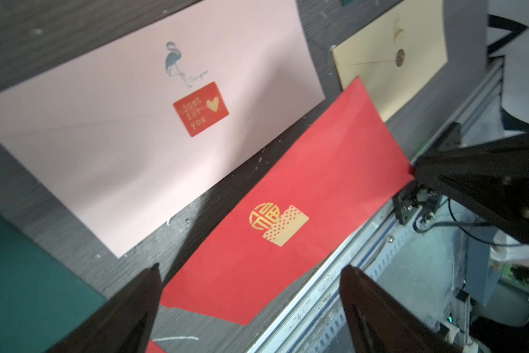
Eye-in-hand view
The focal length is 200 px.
the cream envelope at (408, 28) left-right relation to gripper - Right.
fingertips → the red envelope at (342, 170) - 103mm.
the cream envelope at (408, 28) offset above or below gripper aim (wrist camera) - Up: 119mm.
viewer distance to the cream envelope at (408, 28) - 248mm.
